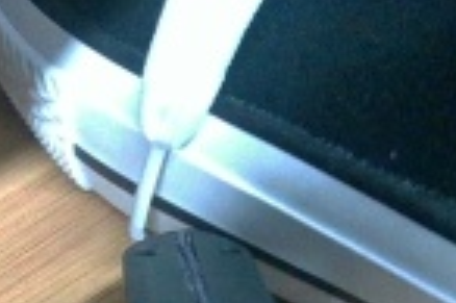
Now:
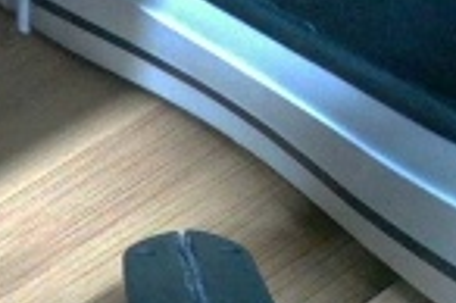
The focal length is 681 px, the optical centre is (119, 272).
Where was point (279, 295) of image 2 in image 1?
out of view
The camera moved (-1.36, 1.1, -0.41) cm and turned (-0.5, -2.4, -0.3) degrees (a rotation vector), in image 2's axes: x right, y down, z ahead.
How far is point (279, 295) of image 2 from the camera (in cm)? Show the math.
Same point in image 1: out of view, so can't triangulate
Depth: about 11.6 cm
